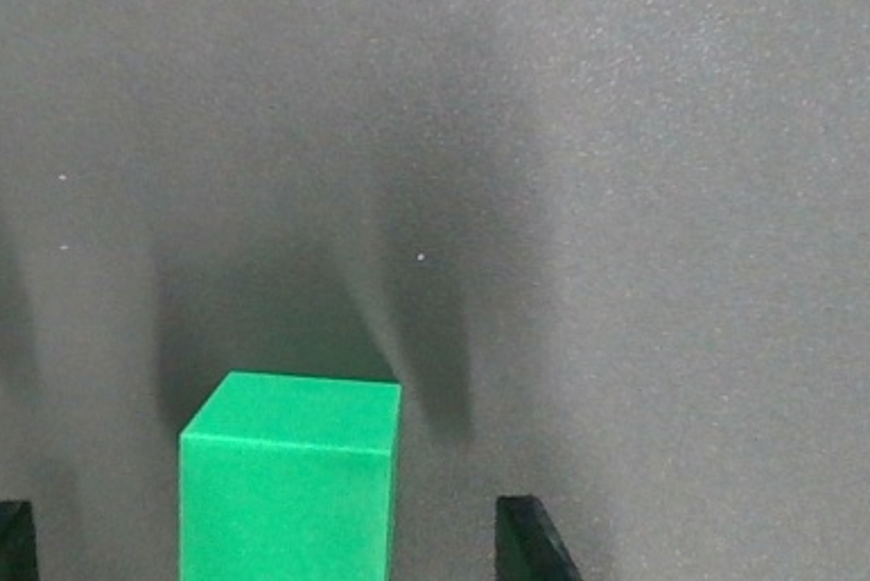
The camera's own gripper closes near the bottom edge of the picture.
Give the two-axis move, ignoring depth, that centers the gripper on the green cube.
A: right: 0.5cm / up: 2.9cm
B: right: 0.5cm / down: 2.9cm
A: right: 0.5cm / up: 2.9cm

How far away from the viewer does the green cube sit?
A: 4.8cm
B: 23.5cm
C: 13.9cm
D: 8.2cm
C: 13.9cm

